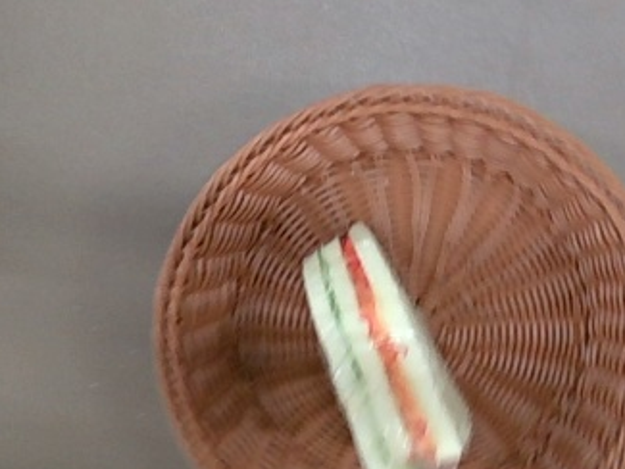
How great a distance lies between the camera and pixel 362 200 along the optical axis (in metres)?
0.446

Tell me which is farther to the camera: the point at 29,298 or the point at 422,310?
the point at 29,298

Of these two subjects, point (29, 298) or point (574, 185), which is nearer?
point (574, 185)

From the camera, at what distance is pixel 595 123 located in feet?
1.438

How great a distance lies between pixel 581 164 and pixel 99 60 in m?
0.289

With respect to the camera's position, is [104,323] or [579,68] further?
[104,323]

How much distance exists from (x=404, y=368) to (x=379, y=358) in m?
0.015

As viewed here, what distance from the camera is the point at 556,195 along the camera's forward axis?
42.0 centimetres

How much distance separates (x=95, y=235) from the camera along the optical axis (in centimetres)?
48.2

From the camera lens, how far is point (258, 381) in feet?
1.562

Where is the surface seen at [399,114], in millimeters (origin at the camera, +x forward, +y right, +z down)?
(403, 47, -65)

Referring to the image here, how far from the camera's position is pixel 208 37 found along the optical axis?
45.5 centimetres

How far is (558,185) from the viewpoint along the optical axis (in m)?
0.411

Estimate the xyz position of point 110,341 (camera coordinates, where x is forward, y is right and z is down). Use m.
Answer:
(0.492, -0.128, 0.069)

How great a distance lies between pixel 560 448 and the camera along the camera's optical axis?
443mm

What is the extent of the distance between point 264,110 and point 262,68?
25mm

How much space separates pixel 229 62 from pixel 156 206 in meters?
0.099

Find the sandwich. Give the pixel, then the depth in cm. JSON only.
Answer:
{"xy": [383, 360], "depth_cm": 38.1}
